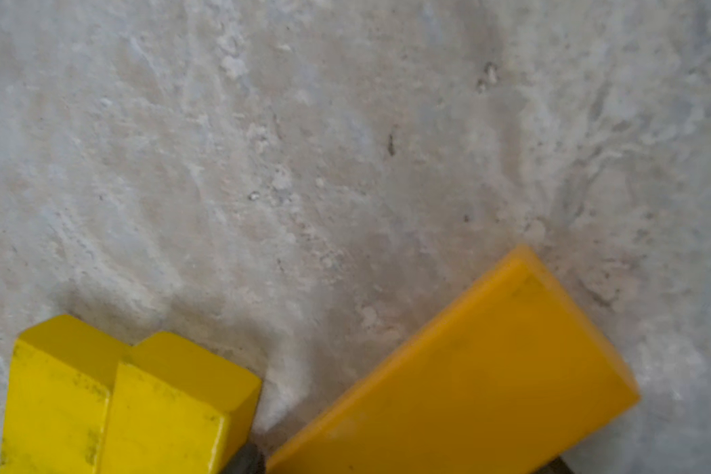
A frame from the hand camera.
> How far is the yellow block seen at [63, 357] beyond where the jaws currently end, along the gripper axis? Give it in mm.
Looks like 21 mm.
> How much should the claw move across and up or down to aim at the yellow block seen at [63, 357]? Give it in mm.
About 81 mm left and 7 mm up.
